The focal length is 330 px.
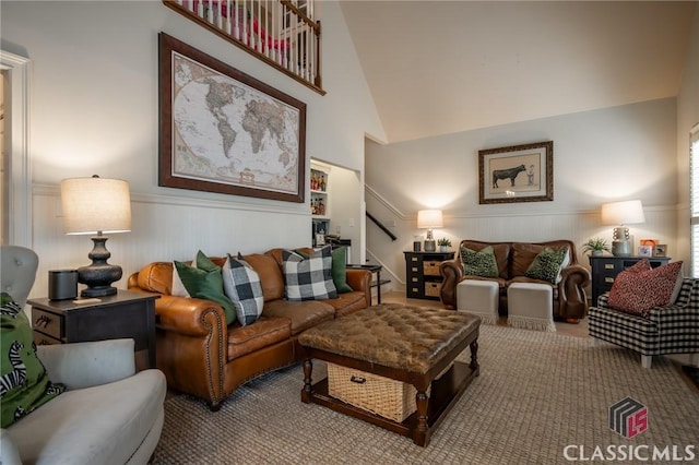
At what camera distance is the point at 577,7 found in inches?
142

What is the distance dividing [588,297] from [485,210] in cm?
175

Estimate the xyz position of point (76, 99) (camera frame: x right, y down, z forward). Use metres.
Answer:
(-1.75, -0.85, 2.15)

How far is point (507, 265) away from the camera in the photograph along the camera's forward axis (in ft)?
14.8

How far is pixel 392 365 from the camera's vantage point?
1615 millimetres

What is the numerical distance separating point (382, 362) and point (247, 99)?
9.00ft

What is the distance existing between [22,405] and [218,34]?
3.01 metres

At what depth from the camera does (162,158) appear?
2566 mm

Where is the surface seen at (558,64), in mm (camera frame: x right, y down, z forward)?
(2586, -2073, 4129)

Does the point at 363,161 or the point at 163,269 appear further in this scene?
the point at 363,161

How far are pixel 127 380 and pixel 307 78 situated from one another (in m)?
3.69

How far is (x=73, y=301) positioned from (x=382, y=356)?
1.64 metres

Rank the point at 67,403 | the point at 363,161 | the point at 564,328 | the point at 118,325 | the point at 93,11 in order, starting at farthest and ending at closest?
the point at 363,161, the point at 564,328, the point at 93,11, the point at 118,325, the point at 67,403

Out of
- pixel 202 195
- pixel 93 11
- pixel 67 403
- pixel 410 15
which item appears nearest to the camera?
pixel 67 403

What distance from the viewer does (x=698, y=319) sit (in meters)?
2.34

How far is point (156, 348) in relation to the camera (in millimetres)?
2111

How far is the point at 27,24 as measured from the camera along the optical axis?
1.94 m

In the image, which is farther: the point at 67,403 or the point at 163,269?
the point at 163,269

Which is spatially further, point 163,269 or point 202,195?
point 202,195

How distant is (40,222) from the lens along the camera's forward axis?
1996 millimetres

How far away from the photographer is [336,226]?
5348 millimetres

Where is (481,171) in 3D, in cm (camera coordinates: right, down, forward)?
(201, -92, 509)

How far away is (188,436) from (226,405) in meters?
0.31
